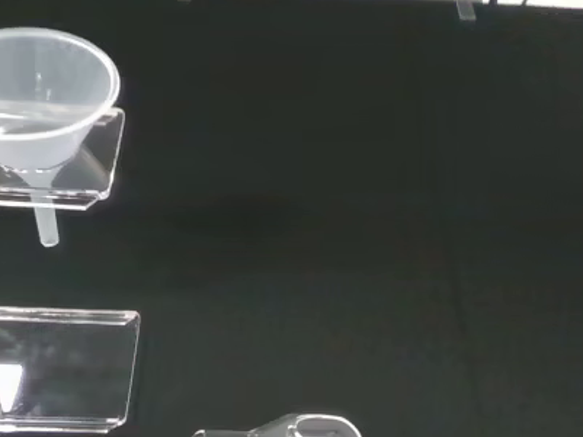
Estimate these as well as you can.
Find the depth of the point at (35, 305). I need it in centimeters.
I'd estimate 62.8 centimetres.
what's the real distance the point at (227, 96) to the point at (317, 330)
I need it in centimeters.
approx 29.8 centimetres
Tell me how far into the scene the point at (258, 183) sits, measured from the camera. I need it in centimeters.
74.8 centimetres or so.
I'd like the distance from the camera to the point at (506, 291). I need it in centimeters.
The camera is 67.6 centimetres from the point at (506, 291).
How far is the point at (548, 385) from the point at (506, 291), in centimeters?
roughly 9.1 centimetres
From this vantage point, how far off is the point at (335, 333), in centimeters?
It's roughly 63.0 centimetres from the lens.
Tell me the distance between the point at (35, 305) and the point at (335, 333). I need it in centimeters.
The distance is about 21.2 centimetres.
